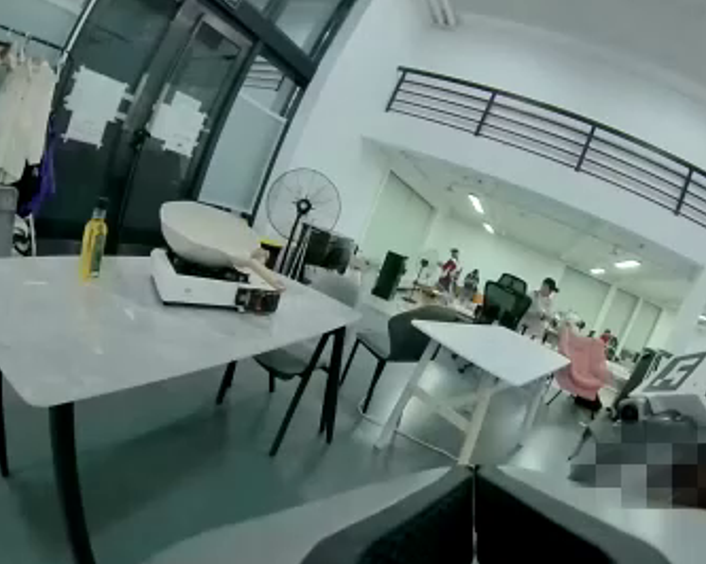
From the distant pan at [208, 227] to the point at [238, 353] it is 19.5 inches.
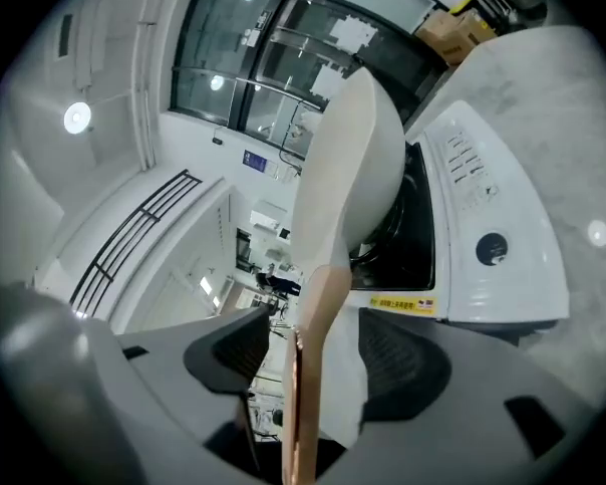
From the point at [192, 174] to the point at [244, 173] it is 57.2 inches.
